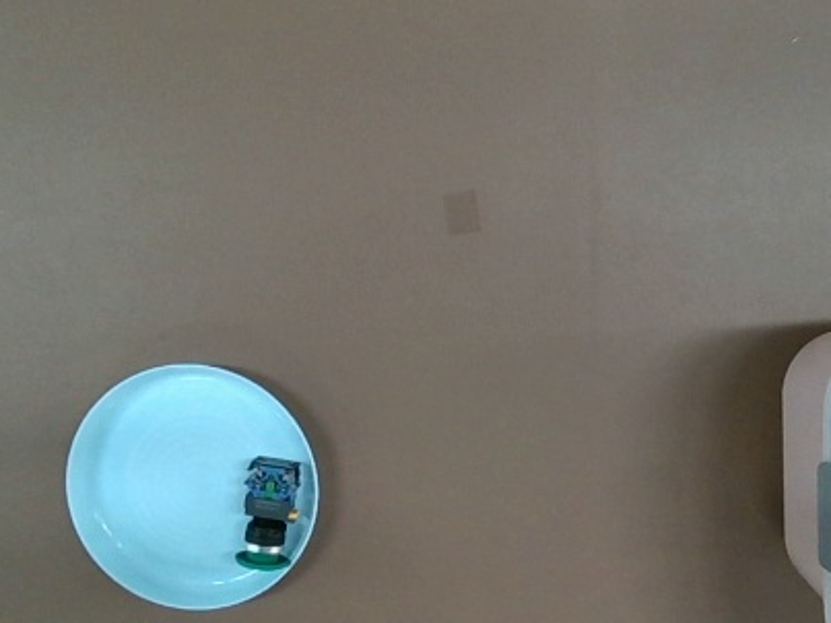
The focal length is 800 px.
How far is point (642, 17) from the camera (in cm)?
55.9
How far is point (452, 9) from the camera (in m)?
0.557
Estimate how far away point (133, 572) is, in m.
0.602
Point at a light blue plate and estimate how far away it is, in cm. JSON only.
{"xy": [165, 448], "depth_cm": 59.6}
